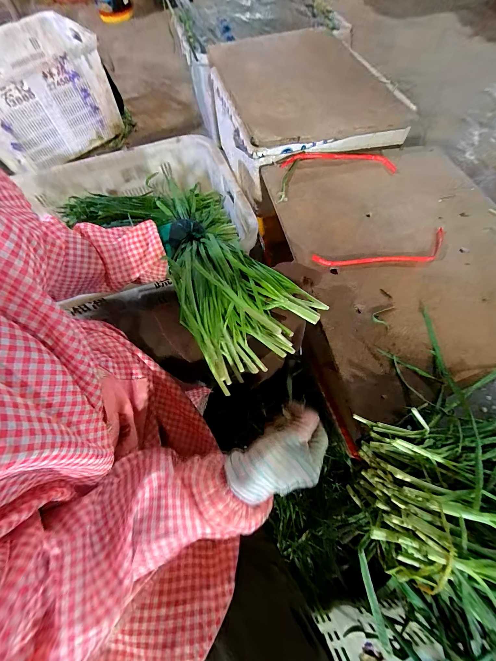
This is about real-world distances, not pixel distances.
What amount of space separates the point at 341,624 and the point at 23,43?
2.326m

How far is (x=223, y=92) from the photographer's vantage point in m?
0.755

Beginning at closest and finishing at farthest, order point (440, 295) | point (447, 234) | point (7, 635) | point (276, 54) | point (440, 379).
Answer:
point (7, 635) < point (440, 379) < point (440, 295) < point (447, 234) < point (276, 54)

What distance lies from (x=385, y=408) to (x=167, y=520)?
34.1cm

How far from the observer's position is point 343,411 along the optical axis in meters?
0.542

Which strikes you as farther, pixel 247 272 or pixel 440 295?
pixel 440 295

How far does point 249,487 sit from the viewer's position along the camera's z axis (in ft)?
0.866

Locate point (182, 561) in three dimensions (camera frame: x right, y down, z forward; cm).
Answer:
(-7.9, 27.7, 29.7)

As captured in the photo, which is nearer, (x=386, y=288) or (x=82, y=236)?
(x=82, y=236)

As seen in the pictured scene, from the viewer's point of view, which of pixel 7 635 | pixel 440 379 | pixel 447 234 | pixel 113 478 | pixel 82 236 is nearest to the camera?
pixel 7 635

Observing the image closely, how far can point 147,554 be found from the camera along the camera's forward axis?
0.827 ft

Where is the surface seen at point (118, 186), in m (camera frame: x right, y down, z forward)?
(-0.399, -0.445, 0.763)

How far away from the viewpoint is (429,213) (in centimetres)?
58.3

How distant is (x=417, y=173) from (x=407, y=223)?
20.5cm

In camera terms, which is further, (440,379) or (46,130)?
(46,130)

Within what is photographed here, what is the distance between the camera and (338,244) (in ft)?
1.792

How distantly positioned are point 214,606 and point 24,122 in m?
1.684

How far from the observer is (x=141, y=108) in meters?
1.455

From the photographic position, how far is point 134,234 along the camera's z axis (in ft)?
1.313

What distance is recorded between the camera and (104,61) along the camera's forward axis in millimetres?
1190

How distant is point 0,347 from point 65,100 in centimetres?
150.9

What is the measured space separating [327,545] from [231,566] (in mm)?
361

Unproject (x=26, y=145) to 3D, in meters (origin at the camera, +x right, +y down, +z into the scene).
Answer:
(-0.964, -0.809, 1.078)
